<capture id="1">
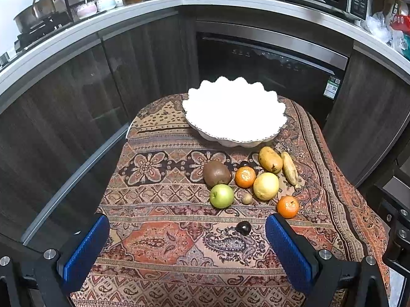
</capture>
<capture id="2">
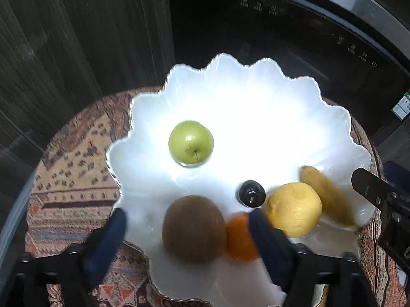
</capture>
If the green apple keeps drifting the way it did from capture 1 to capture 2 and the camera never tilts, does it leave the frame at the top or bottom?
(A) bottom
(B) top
(B) top

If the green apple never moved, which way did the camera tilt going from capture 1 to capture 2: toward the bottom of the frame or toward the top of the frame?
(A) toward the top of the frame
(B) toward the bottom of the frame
(B) toward the bottom of the frame

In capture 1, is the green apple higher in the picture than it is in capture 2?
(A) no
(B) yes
(A) no

